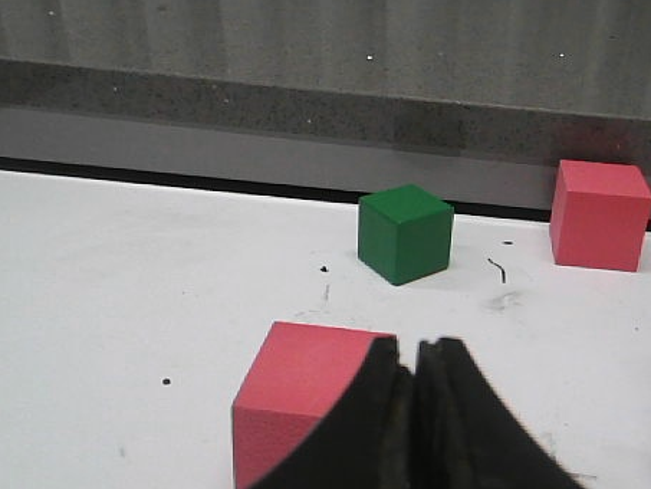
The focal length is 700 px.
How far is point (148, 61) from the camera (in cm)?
58.0
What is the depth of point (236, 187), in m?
0.595
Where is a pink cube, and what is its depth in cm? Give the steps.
Location: (604, 202)
Edges: (596, 266), (605, 164)
Apparent span = √((605 - 596)² + (266 - 164)²) = 102 px
True span ≈ 7.7 cm
Depth = focal length × true span / apparent span = 700 × 7.7 / 102 = 52.8 cm
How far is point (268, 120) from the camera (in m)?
0.564
